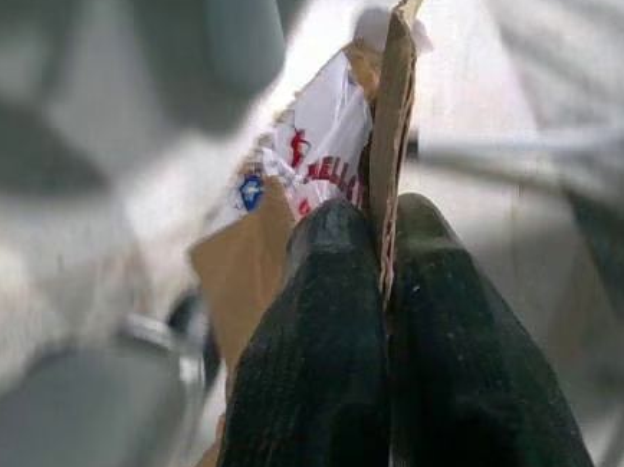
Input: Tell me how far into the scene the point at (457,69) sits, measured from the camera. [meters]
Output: 0.690m
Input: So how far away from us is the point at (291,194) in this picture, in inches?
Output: 5.7in
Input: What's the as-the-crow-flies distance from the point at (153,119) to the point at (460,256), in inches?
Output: 25.0in
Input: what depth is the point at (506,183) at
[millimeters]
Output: 687mm
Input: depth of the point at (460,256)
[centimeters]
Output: 7.2cm
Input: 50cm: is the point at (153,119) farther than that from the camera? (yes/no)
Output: Yes
